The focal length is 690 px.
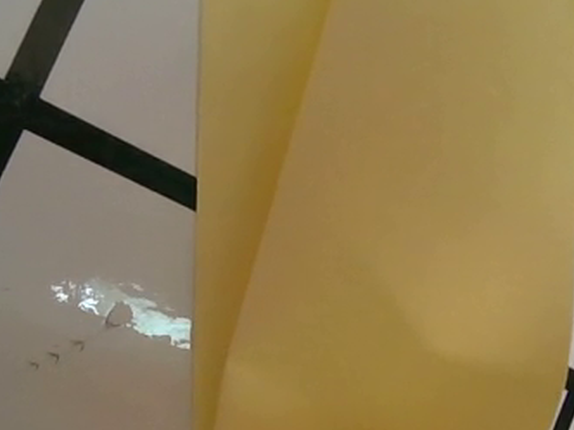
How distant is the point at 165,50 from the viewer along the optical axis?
8.8 centimetres

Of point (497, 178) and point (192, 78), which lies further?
point (497, 178)

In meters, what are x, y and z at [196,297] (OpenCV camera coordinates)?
(-0.012, 0.011, 0.090)

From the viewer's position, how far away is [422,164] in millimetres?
107

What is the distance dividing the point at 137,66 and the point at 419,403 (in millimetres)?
68

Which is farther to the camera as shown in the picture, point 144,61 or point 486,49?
point 486,49

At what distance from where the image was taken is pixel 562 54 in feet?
0.374

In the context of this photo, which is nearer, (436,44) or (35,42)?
(35,42)

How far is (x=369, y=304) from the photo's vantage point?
4.17 inches

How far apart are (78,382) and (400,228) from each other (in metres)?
0.052

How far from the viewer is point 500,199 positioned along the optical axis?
0.112m

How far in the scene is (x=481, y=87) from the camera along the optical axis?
4.30 inches

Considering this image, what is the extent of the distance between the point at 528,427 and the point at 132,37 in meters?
0.093

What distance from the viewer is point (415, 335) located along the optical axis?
110 millimetres

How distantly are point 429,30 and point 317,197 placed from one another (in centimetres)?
3.0

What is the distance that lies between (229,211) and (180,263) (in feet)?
0.035

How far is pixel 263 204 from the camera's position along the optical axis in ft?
0.322

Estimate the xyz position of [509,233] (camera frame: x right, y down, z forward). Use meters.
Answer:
(0.038, 0.003, 0.113)

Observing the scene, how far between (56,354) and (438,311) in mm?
60

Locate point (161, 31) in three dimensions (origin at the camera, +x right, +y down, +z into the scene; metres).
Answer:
(-0.015, -0.022, 0.088)

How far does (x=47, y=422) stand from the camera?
0.271 feet
